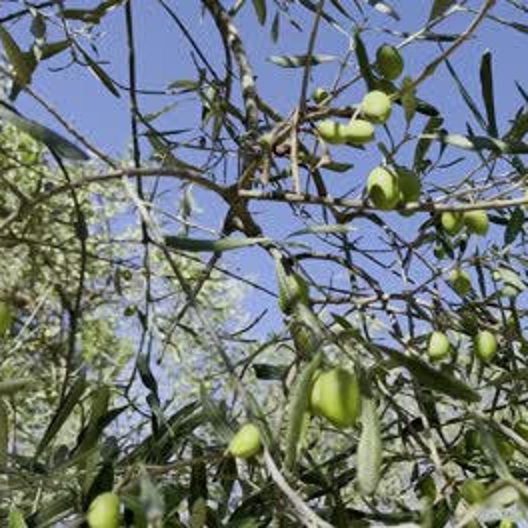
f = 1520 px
Guess how far the narrow green leaf located at [299, 413] is from the lens. Round it. Use a full sentence.
Answer:
The scene depth at the narrow green leaf located at [299, 413] is 57 cm.
At what distance from the camera does the unripe olive located at [337, 397] appear? Round it. Use a full sentence.
Answer:
The unripe olive located at [337, 397] sits 57 cm from the camera.
i need the depth for pixel [349, 353]
Round it. Use a full sentence.
Answer:
Measured from the camera, pixel [349, 353] is 59 cm away.
What is the true 3D distance from the narrow green leaf located at [299, 413] to pixel [349, 353]? Round it. Use a full sentence.
Answer:
The distance separating the narrow green leaf located at [299, 413] and pixel [349, 353] is roughly 4 cm.
